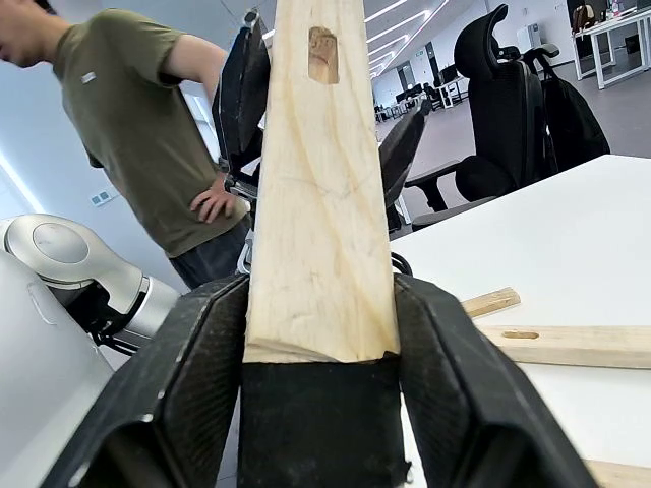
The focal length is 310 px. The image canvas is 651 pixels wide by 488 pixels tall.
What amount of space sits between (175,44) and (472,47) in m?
0.821

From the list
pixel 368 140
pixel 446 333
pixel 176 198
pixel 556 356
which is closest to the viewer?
pixel 446 333

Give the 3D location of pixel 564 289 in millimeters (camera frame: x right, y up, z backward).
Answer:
(289, -32, -370)

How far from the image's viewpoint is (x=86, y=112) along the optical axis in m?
0.809

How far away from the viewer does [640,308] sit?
30.0 centimetres

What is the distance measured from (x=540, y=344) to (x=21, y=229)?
467mm

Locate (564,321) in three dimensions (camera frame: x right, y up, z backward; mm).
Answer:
(258, -63, -330)

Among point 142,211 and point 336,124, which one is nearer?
point 336,124

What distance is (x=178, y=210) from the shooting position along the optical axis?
0.913 m

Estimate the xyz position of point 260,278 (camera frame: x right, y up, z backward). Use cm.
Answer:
(-1.6, -0.4, -7.8)

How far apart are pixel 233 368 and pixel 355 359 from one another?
0.030m

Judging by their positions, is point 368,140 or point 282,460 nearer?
point 282,460

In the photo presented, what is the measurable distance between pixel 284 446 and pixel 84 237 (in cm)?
30.3

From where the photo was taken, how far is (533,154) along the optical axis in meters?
0.867

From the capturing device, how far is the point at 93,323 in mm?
282

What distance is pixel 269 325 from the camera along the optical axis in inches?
2.91

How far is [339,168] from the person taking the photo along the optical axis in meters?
0.094

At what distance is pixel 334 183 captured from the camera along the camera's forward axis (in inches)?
3.62

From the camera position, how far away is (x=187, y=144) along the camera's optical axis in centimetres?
89.0

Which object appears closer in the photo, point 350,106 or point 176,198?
point 350,106

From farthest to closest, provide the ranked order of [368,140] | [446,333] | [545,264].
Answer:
[545,264] → [368,140] → [446,333]

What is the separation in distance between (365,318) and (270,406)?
31 mm

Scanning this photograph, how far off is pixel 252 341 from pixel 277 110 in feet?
0.236
